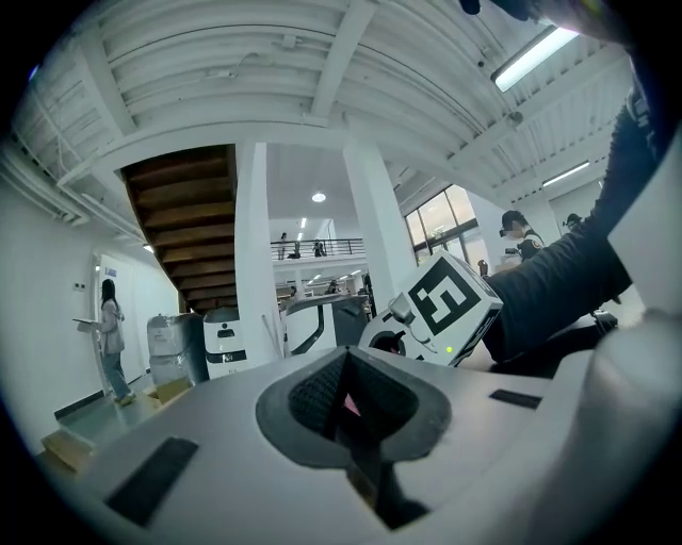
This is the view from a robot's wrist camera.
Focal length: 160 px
Where along the depth axis is the surface at 352,353, counting from the camera?
9.7 centimetres

What's the range from the camera to the surface at 214,376?
112.8 centimetres

The surface at 321,335 and the surface at 389,317: which one is nearer to the camera?
the surface at 389,317

